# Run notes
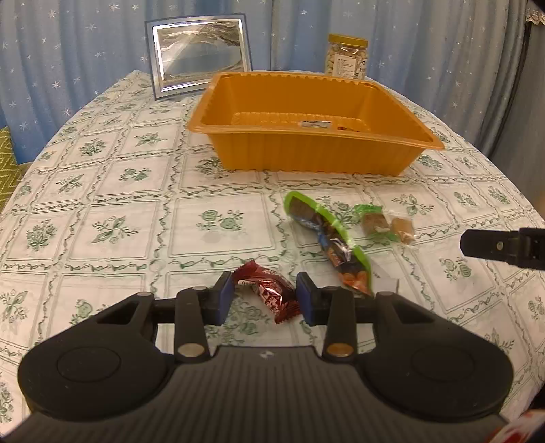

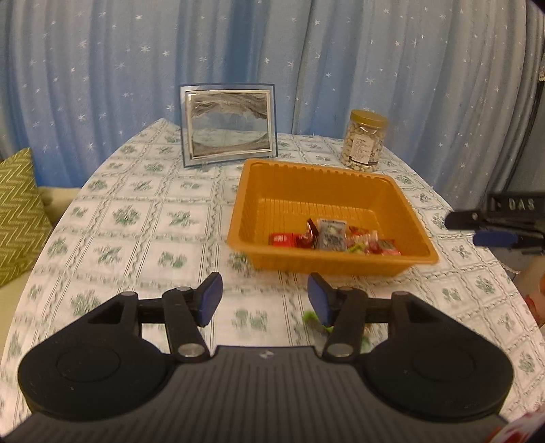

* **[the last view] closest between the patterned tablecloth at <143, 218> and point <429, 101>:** the patterned tablecloth at <143, 218>
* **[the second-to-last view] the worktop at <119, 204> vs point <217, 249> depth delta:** 32 mm
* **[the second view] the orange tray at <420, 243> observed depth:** 307 mm
